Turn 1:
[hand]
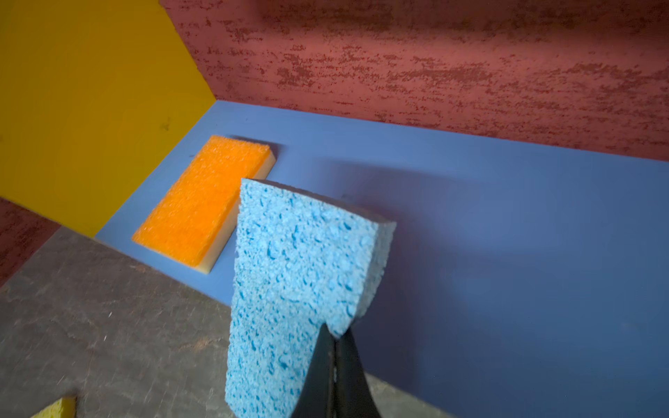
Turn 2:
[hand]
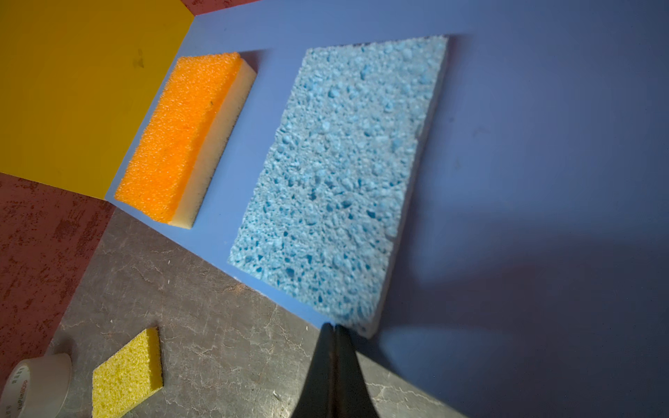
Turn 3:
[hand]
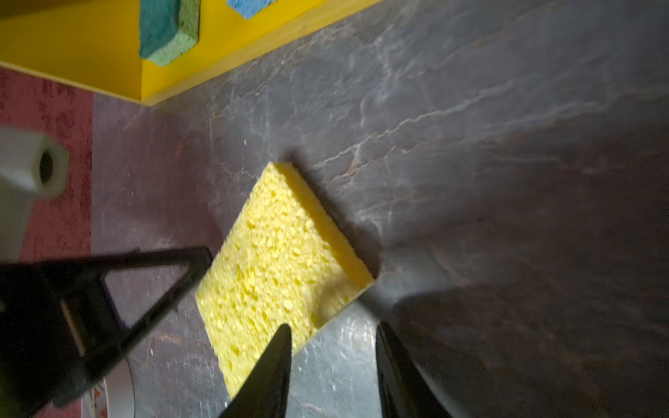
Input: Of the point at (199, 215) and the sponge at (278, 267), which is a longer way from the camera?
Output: the point at (199, 215)
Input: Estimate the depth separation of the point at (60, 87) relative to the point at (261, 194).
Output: about 336 millimetres
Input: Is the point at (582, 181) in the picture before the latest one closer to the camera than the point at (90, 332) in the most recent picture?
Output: yes
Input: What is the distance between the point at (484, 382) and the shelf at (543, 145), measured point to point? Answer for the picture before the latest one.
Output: about 82 millimetres
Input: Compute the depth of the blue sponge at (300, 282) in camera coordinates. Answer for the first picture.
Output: about 93 millimetres
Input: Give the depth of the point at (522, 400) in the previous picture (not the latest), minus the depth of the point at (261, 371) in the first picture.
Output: -35 millimetres
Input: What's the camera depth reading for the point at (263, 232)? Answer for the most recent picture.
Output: about 124 millimetres
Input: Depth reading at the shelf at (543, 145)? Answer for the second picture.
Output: about 89 millimetres
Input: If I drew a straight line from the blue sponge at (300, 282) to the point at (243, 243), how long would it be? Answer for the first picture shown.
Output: about 37 millimetres
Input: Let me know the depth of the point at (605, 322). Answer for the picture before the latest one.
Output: about 69 millimetres
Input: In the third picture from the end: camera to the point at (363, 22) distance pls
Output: about 293 millimetres
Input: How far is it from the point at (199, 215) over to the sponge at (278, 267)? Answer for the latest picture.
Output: about 120 millimetres
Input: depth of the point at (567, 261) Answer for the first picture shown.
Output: about 149 millimetres
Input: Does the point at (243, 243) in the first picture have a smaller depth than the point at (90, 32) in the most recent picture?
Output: yes
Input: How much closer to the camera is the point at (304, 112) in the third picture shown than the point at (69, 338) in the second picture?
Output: 293 millimetres
